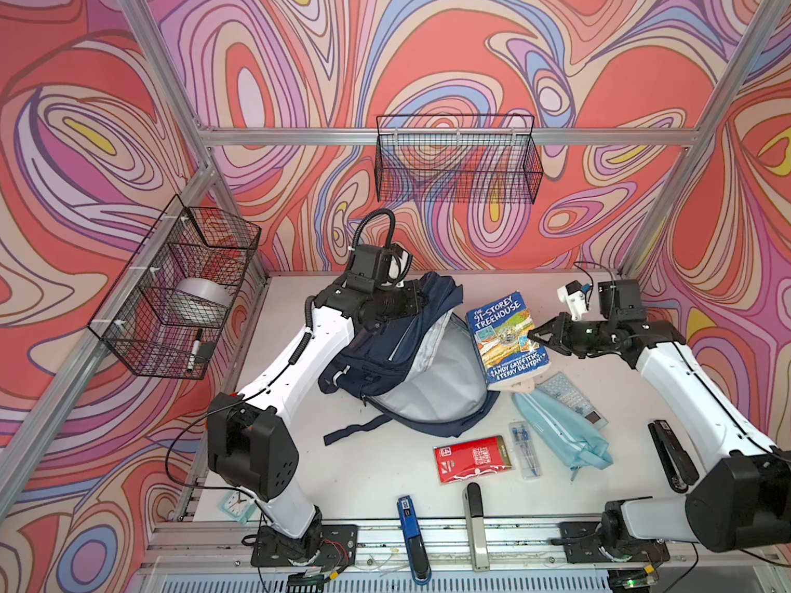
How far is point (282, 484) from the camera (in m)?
0.48
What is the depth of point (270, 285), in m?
1.21
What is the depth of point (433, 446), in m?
0.87
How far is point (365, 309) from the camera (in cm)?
59.3
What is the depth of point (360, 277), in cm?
63.9
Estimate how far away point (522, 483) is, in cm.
82.6
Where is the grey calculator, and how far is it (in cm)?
(559, 384), 96.6 cm
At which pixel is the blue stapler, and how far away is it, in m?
(406, 513), 0.748 m
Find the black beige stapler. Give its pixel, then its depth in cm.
(476, 513), 74.0 cm
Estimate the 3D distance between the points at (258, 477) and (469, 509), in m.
0.45
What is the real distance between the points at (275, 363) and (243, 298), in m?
0.77
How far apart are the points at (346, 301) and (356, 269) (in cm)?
7.4
